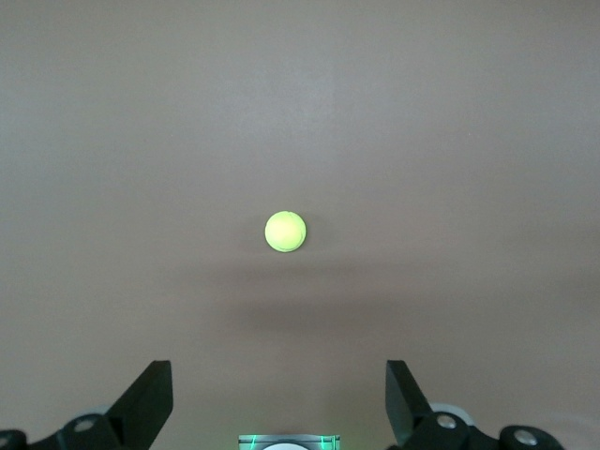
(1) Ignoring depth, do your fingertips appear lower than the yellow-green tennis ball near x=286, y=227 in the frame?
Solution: yes
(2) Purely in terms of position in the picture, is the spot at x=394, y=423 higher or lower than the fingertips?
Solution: lower
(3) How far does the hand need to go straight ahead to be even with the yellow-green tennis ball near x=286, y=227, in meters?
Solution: 0.407
